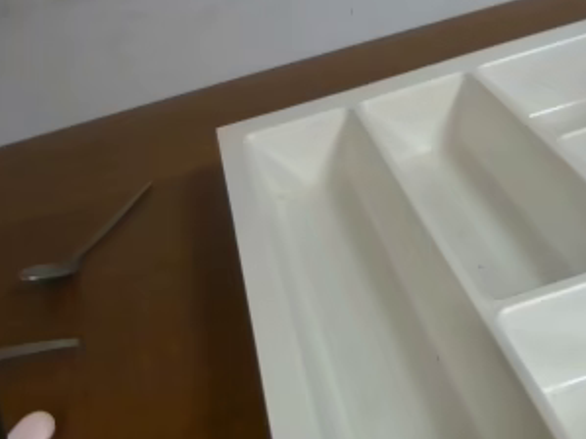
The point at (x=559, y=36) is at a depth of 44.0cm.
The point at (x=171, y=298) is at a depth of 38.2cm.
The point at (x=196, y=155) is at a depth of 51.2cm.
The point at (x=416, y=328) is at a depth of 32.0cm.
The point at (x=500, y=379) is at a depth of 23.9cm.
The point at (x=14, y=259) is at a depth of 45.4cm.
